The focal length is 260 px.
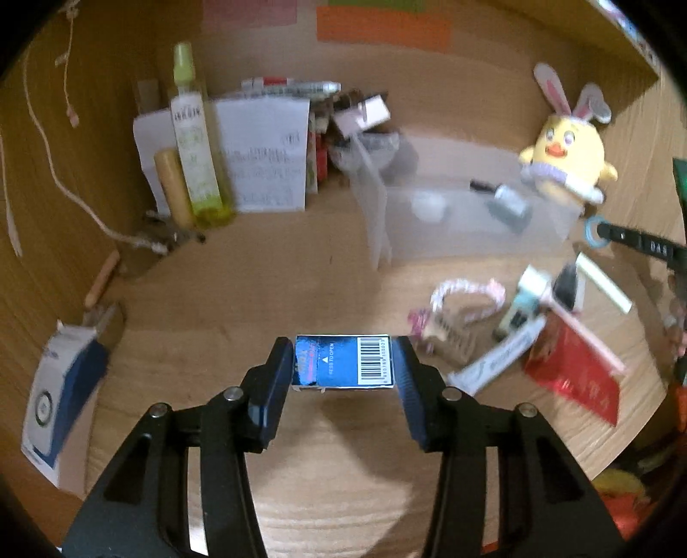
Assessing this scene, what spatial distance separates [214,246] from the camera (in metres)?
0.258

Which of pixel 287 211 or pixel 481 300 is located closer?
pixel 481 300

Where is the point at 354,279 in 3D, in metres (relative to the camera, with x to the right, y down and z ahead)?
(0.009, 0.002, 0.226)

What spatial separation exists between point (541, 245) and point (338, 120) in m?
0.296

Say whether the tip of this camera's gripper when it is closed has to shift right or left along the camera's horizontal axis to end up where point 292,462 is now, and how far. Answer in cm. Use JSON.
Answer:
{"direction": "left", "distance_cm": 2.9}

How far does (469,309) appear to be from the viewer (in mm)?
202

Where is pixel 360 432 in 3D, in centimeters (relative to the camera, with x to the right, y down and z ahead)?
(1.1, 9.2, 13.6)

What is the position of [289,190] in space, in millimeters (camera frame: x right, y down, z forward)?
(-62, -101, 290)

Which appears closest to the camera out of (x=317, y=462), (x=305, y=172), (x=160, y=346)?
(x=317, y=462)

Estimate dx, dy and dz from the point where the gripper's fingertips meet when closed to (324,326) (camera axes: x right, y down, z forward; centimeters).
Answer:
(-1.3, 0.2, 6.1)

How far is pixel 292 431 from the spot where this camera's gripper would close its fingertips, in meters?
0.065

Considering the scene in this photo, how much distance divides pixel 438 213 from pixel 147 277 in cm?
29.2

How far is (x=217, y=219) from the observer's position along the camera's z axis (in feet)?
0.909

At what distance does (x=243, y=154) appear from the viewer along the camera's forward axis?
256 mm

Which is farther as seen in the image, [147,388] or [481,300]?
[481,300]

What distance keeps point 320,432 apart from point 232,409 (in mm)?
90

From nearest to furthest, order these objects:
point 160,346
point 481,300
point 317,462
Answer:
point 317,462
point 160,346
point 481,300

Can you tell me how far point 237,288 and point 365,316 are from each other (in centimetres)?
11.3

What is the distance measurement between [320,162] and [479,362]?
28.8cm

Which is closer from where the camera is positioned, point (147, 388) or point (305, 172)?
point (147, 388)

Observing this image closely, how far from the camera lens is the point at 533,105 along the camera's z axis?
32.6 cm

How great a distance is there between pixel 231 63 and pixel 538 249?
19.43 inches

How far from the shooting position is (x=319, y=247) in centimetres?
25.6

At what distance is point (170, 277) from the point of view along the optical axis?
225mm

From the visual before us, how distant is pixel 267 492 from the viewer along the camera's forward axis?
107 mm

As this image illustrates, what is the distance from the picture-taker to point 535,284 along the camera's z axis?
0.181 m

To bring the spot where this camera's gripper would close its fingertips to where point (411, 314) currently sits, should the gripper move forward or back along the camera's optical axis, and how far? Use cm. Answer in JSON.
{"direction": "forward", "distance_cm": 6.8}
